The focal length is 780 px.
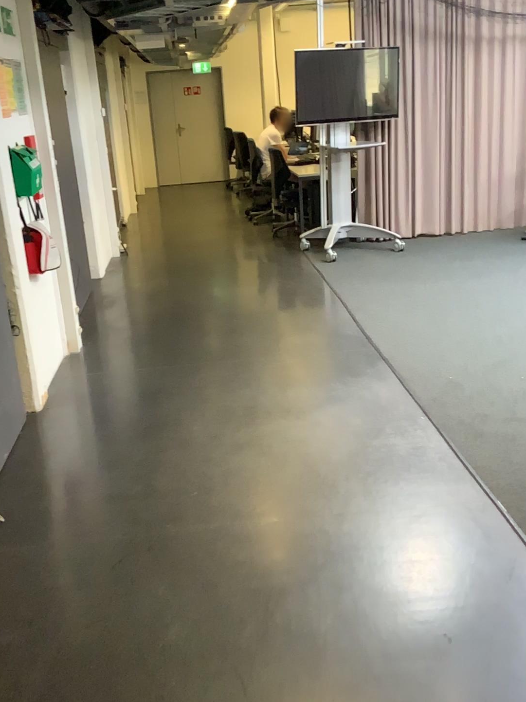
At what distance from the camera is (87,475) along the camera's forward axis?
3.40m

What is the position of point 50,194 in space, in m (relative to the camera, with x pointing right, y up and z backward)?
(-1.30, 0.96, -4.71)

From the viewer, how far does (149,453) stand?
11.7 ft

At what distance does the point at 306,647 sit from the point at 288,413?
173 cm

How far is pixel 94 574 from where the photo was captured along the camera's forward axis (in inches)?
106

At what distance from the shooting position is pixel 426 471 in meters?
3.26

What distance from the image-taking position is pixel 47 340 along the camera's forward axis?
4538 mm

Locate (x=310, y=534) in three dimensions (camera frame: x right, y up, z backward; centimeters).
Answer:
(17, -67, -286)

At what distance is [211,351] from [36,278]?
3.90ft

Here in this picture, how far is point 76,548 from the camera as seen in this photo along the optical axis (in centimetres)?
284

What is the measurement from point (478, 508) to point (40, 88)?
349cm

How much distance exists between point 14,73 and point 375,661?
140 inches

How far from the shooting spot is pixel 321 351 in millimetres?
4779

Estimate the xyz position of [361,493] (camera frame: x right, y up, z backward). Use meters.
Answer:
(0.39, -0.57, -3.12)

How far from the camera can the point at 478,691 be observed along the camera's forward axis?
210 centimetres

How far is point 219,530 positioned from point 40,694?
0.92 m

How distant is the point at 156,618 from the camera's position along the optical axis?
2.45 metres
